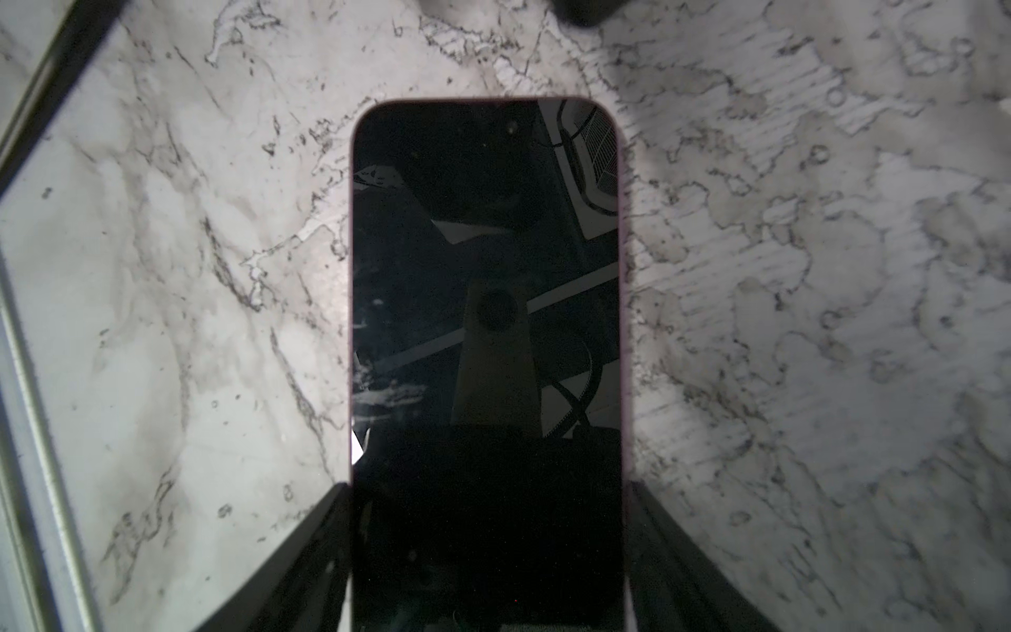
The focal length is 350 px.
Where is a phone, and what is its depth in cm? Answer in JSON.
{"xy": [472, 393], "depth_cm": 9.2}
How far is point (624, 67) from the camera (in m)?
0.103
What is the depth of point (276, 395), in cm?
10.7
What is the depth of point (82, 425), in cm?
11.2
